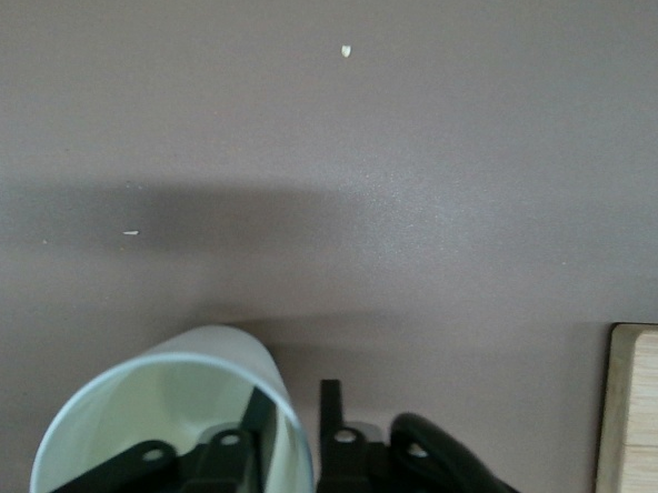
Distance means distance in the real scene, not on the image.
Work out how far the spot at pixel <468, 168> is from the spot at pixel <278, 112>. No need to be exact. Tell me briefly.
About 0.09 metres apart.
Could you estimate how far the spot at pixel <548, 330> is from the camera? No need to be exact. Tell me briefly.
The camera is 0.20 metres from the spot at pixel <548, 330>.
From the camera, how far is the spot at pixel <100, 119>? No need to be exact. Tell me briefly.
Somewhere near 0.19 metres.
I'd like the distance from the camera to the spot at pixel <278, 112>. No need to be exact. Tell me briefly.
Somewhere near 0.19 metres.
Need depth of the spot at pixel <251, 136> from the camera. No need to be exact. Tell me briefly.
About 0.19 metres from the camera.
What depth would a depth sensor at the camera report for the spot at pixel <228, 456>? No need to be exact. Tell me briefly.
I'd estimate 0.11 metres.
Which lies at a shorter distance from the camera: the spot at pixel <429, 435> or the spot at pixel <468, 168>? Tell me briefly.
Closer: the spot at pixel <429, 435>
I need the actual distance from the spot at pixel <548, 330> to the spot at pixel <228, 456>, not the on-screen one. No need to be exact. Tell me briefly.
About 0.16 metres.
